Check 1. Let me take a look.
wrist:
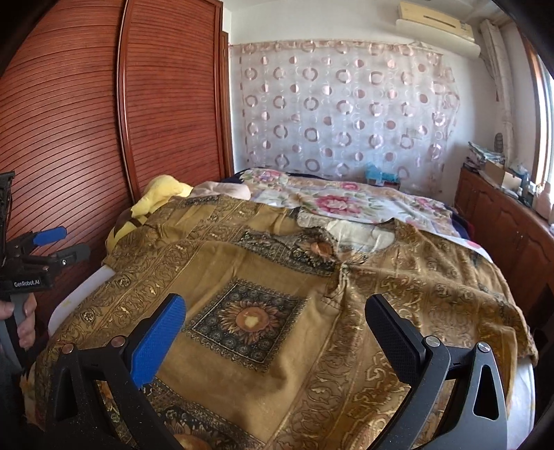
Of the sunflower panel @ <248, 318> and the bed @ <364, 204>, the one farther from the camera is the bed.
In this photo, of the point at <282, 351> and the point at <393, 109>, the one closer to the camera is the point at <282, 351>.
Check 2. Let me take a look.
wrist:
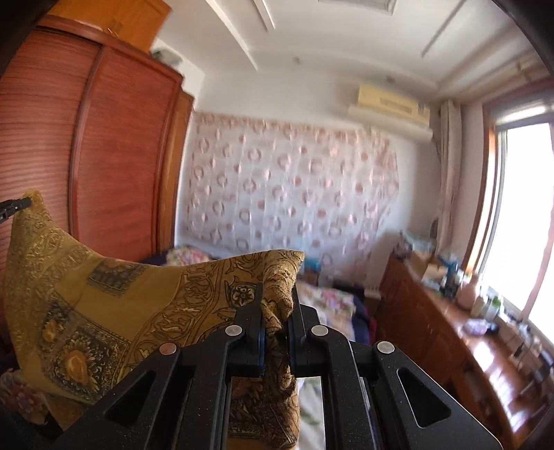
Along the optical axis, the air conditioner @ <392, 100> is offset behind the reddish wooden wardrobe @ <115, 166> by seventy-one centimetres.
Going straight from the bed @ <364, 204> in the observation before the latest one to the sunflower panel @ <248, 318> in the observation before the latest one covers one hundred one centimetres.
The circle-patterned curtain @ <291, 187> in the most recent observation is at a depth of two hundred three centimetres.
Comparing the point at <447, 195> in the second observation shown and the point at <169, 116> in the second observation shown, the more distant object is the point at <447, 195> in the second observation shown.
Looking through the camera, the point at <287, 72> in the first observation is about one hundred fifty-six centimetres away.
